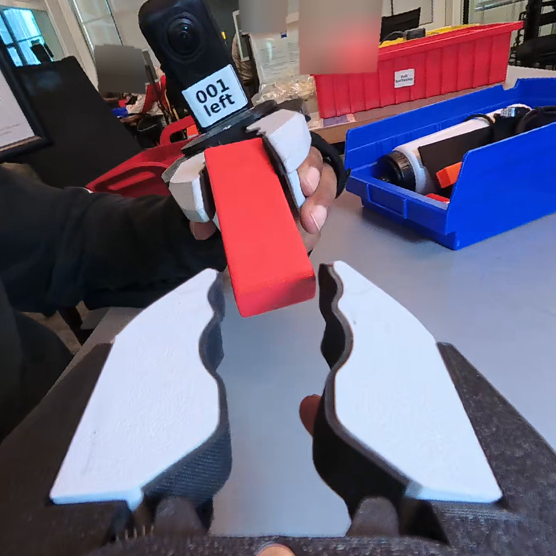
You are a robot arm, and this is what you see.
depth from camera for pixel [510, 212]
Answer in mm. I'd estimate 398 mm.
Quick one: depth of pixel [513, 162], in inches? The depth is 14.2 in.
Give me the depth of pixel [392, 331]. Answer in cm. The depth is 9.6 cm.
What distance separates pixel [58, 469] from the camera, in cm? About 6.4 cm.
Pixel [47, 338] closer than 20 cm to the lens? No
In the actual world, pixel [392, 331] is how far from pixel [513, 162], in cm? Roughly 34.5 cm.
